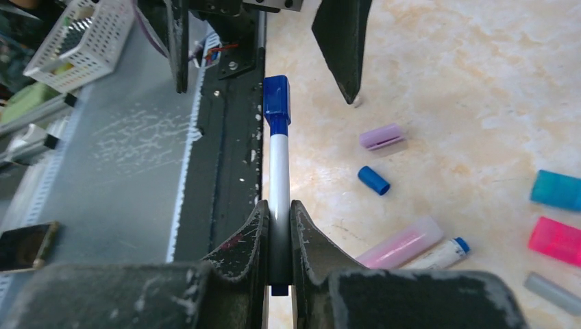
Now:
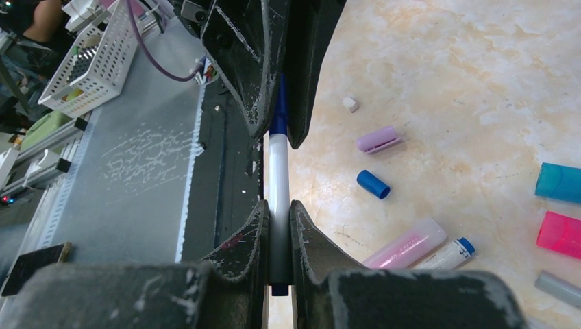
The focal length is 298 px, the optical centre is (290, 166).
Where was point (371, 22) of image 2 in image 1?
[378, 18]
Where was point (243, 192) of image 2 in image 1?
[241, 180]
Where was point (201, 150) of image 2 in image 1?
[198, 135]
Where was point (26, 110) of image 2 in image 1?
[6, 80]
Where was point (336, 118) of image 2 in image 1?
[338, 112]
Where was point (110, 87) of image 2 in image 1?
[103, 63]
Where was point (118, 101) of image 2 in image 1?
[111, 78]
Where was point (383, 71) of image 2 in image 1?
[388, 68]
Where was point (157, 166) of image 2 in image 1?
[152, 148]
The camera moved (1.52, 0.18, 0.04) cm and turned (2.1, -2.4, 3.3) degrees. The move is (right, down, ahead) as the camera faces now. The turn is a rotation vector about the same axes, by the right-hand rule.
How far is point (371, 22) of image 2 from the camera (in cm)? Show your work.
In image 1: (378, 18)
Lens distortion: small
Without the rotation = (378, 18) rotated by (-2.1, 2.4, -3.3) degrees = (382, 24)
Parallax in x = 382 - 371 = 11 px
Pixels from centre = 382 - 290 = 92 px
Depth = (focal length · move right - pixels from centre · move ahead) / parallax = (298 · 1.52 - 92 · 0.04) / 11 = (452.96 - 3.68) / 11 = 449.28 / 11 = 40.8 cm
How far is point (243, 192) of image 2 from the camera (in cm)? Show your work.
In image 1: (241, 180)
Lens distortion: small
Without the rotation = (241, 180) rotated by (-2.1, 2.4, -3.3) degrees = (255, 193)
Parallax in x = 255 - 243 = 12 px
Pixels from centre = 255 - 290 = -35 px
Depth = (focal length · move right - pixels from centre · move ahead) / parallax = (298 · 1.52 - (-35) · 0.04) / 12 = (452.96 - (-1.4)) / 12 = 454.36 / 12 = 37.9 cm
